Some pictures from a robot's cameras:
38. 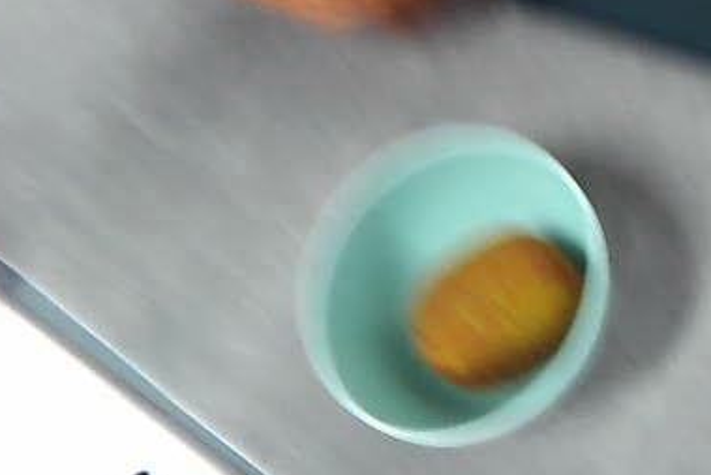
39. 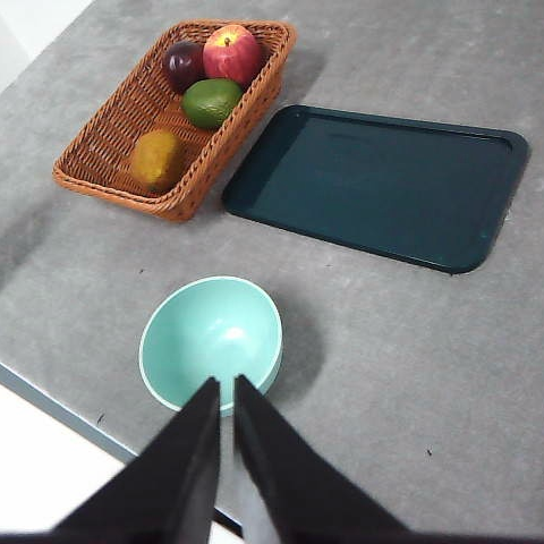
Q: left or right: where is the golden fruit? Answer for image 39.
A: left
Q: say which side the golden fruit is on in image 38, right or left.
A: right
